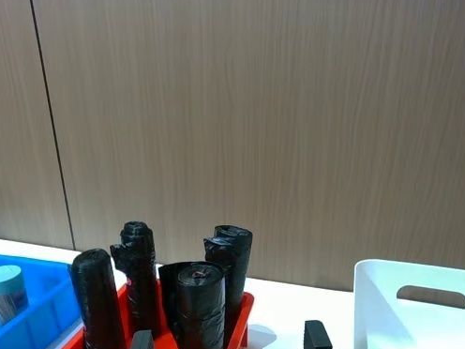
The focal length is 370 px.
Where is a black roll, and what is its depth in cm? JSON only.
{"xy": [92, 276], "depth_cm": 36.0}
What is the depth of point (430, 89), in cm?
47.5
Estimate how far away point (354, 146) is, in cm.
52.9
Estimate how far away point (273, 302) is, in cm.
58.7
